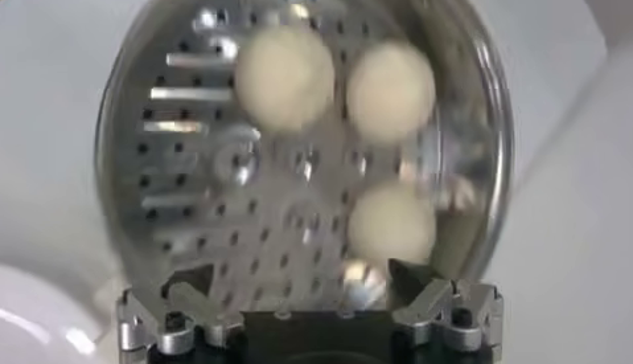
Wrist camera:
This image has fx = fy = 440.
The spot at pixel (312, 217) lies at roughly 35.1 cm from the camera.
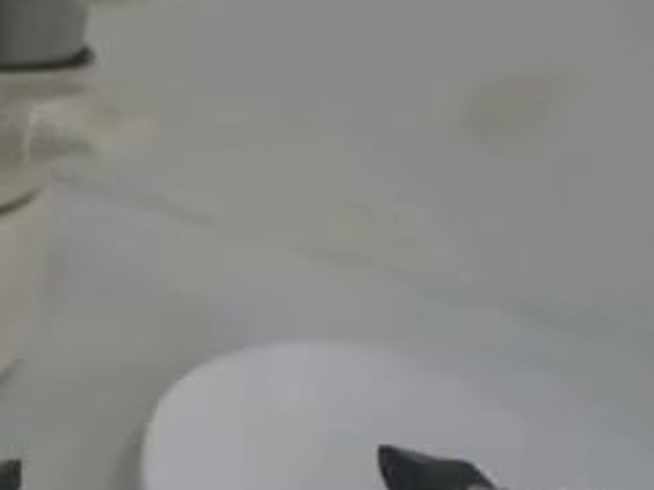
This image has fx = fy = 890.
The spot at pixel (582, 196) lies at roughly 69.4 cm from the camera.
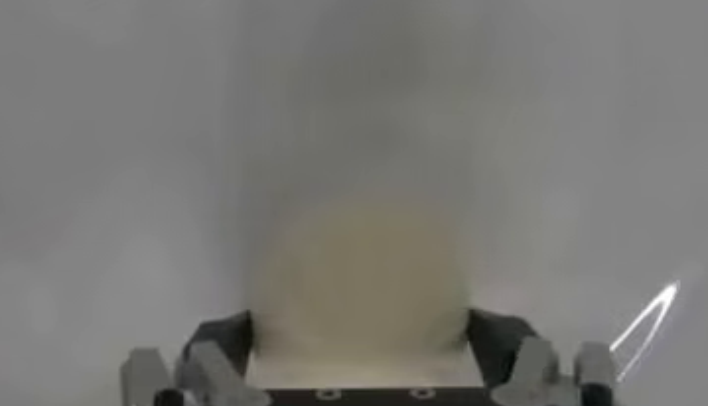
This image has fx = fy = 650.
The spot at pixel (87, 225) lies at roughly 21.1 cm from the camera.
